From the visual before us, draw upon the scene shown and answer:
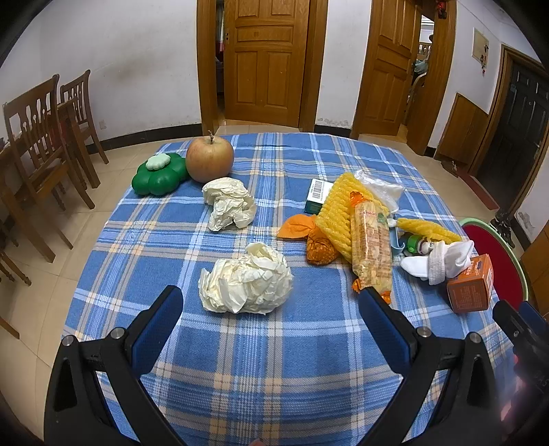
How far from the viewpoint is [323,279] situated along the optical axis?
0.189 meters

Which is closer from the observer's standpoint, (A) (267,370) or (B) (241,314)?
(A) (267,370)

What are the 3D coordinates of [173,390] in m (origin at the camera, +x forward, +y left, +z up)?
(0.110, 0.075, -0.124)

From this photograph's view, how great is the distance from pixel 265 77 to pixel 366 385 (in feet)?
6.952

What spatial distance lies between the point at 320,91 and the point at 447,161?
1.749 m

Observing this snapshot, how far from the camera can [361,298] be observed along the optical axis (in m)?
0.105

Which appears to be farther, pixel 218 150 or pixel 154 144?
pixel 154 144

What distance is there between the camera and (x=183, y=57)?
3.775 feet

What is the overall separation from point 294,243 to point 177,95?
182.2cm

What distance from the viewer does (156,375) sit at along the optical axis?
0.116 meters

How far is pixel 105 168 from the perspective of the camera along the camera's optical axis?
1392 millimetres

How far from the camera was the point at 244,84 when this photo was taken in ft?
5.559

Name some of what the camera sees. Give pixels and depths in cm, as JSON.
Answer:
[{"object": "crumpled paper ball", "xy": [245, 283], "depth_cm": 13.2}]

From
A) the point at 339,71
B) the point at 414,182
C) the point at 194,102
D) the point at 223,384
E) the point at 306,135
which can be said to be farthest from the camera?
the point at 194,102

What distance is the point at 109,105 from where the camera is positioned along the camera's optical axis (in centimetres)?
130.6

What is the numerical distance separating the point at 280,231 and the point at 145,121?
2.011 m

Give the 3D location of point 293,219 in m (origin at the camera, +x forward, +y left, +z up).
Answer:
(0.229, -0.023, 0.008)

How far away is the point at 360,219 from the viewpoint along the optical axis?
0.600ft
